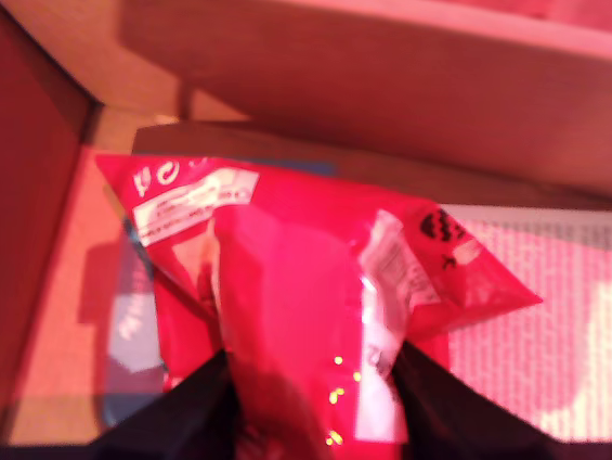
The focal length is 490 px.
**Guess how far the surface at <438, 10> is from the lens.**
The depth is 8.4 cm.

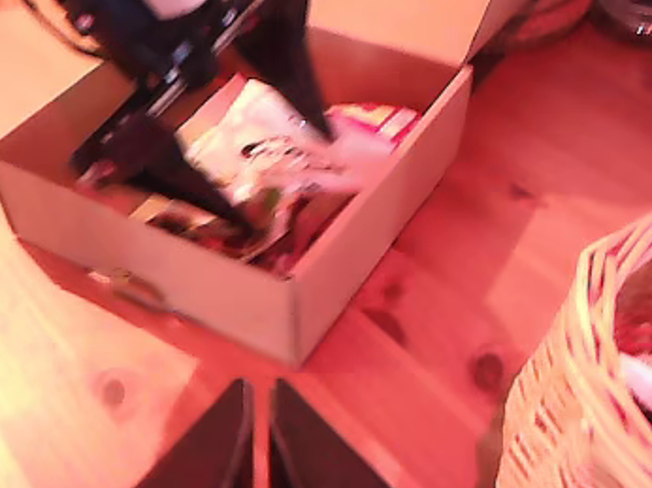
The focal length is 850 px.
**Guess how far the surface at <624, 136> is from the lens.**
The depth is 56.2 cm.

